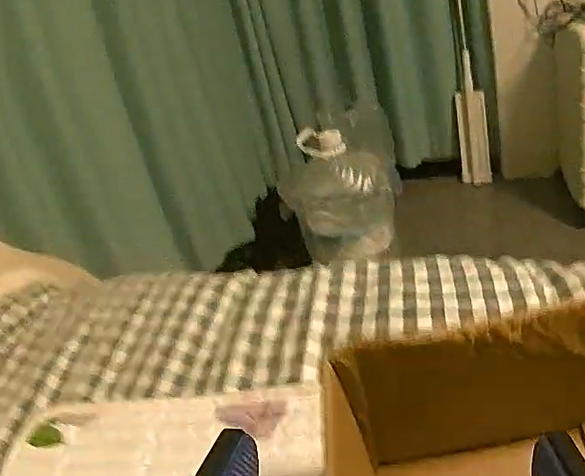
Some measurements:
Query: From the camera, how far is the spot at pixel <280, 95>? (in meters)
Result: approximately 2.06 metres
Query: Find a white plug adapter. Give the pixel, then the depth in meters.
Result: no white plug adapter in view
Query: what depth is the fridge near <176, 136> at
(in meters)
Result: not in view
Query: Depth reading at the spot at pixel <550, 46>? (in meters)
Result: approximately 1.63 metres
